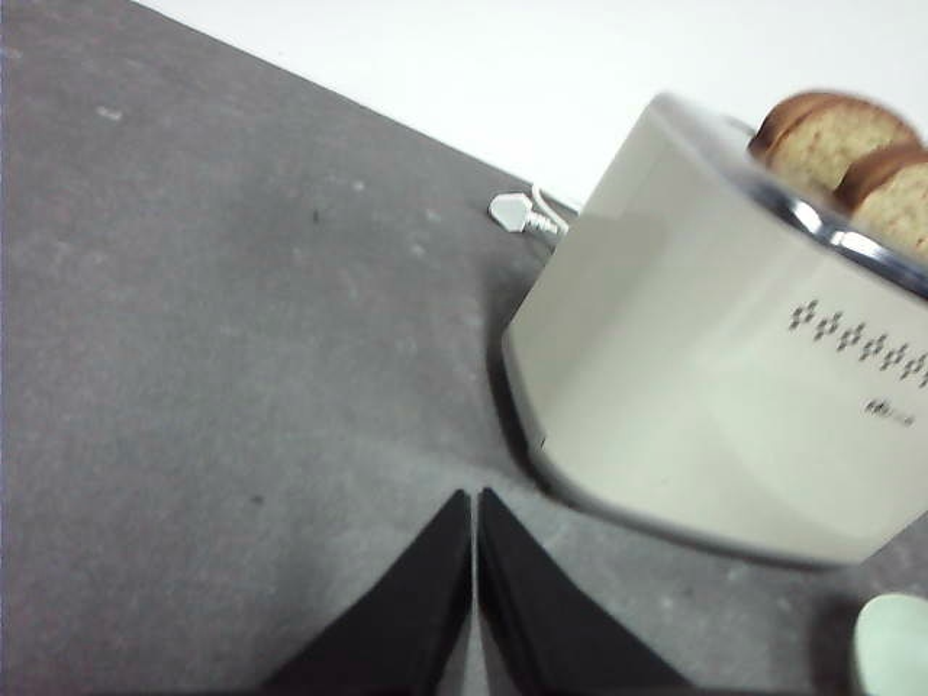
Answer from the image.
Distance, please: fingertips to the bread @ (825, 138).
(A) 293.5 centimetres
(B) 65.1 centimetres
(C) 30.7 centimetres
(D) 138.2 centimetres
(C)
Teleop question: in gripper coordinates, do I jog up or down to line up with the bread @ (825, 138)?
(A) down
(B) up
(B)
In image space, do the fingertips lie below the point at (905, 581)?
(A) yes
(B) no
(B)
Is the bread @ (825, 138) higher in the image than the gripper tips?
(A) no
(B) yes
(B)
